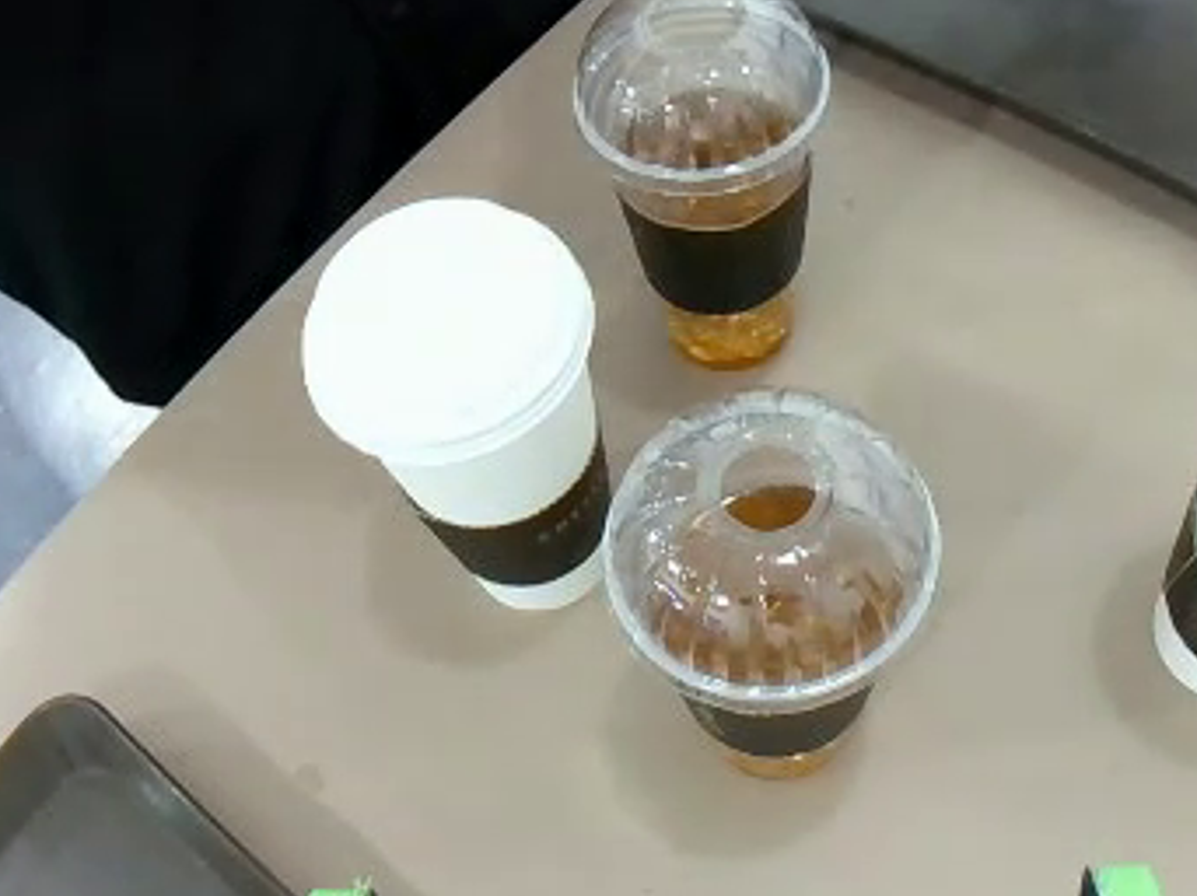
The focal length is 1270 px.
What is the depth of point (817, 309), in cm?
55.8
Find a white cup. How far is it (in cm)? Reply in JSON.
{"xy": [446, 330], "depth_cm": 36.8}
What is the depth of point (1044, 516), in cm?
50.2
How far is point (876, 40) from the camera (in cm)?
59.9
